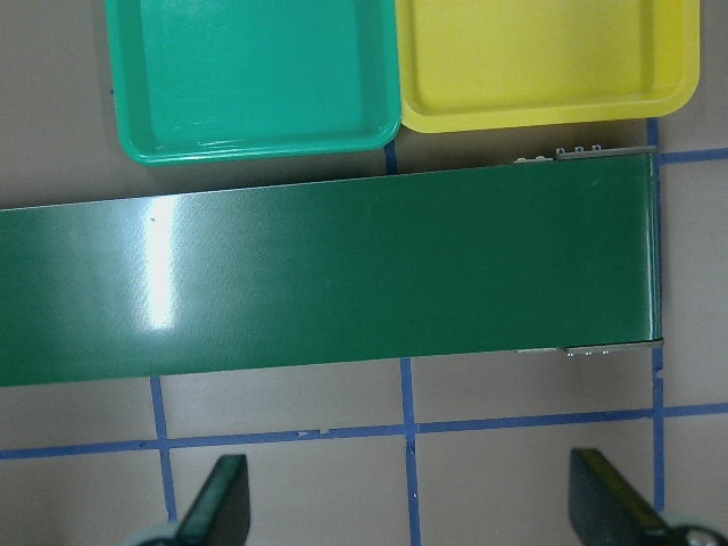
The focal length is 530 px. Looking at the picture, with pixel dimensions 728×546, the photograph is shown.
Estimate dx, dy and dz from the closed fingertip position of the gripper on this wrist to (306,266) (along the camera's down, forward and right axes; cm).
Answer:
(-6.3, 27.2, -6.1)

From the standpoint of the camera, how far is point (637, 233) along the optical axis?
41.9cm

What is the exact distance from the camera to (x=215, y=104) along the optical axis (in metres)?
0.48

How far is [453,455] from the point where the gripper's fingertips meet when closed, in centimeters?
38.7

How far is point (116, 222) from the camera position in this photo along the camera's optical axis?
1.424 ft

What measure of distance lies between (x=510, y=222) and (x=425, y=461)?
0.25 metres

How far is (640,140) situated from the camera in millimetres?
477

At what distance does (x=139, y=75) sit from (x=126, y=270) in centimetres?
18.0

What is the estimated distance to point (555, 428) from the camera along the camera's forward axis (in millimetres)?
513

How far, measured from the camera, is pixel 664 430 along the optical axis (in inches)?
20.09

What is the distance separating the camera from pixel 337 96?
0.48m

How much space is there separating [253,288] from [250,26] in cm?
23.6

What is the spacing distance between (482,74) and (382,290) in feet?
0.71

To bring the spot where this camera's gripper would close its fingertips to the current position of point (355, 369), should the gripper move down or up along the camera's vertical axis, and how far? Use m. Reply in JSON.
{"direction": "down", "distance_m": 0.035}

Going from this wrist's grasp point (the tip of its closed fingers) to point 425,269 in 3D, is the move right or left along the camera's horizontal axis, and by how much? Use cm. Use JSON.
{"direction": "right", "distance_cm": 3.7}

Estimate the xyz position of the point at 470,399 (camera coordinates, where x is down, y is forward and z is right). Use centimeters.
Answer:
(12.3, 51.2, 10.1)

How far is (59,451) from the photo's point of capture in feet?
1.75

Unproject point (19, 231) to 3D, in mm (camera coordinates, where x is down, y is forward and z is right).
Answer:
(-35, 437, -287)

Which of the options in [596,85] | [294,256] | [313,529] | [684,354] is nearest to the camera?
[294,256]

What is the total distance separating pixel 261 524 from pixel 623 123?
52.1 centimetres

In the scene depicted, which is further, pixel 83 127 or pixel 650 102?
pixel 83 127

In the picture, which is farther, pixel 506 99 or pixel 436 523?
pixel 436 523

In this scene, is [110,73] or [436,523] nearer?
[110,73]

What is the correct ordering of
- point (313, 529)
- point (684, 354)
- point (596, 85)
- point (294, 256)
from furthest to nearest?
point (313, 529)
point (684, 354)
point (596, 85)
point (294, 256)

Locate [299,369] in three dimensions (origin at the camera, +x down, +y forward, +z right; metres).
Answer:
(0.093, 0.513, -0.065)

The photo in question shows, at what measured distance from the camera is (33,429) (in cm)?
53.1
